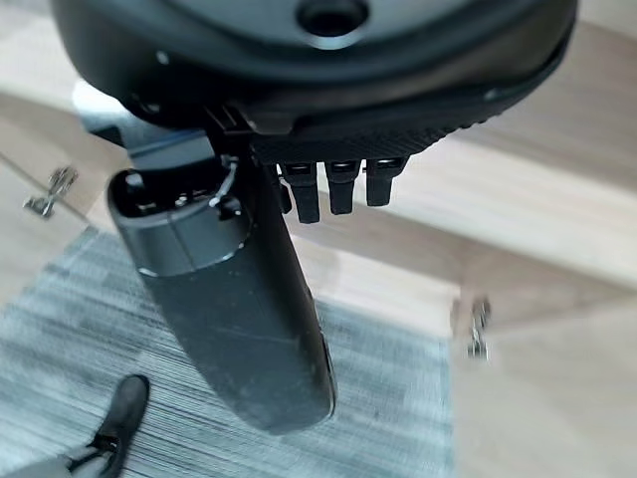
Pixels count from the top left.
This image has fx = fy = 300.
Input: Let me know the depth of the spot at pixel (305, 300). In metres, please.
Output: 0.087 metres.
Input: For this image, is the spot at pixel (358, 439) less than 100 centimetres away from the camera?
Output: Yes.
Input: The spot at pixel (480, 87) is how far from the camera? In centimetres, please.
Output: 4.8 centimetres.
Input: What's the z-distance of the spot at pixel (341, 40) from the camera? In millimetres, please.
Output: 41 millimetres.
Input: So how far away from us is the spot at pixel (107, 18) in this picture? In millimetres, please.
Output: 41 millimetres.
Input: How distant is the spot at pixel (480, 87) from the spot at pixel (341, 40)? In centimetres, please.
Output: 2.4 centimetres.
